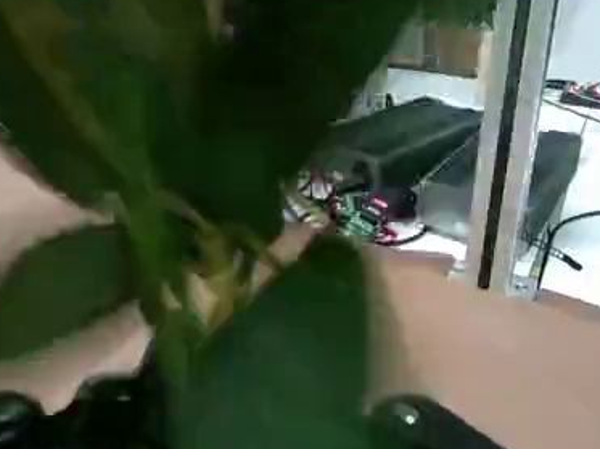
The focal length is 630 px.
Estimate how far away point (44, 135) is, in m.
0.104
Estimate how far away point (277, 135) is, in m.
0.110
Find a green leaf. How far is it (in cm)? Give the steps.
Position in the image: (271, 409)
Opposite edges: (179, 422), (365, 376)
Size in pixels = sqrt((365 - 179)^2 + (422 - 376)^2) = 192 px
Physical size: about 3.1 cm
Distance = focal length * physical size / size in pixels = 630 * 3.1 / 192 = 10.2 cm
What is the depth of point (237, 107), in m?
0.109
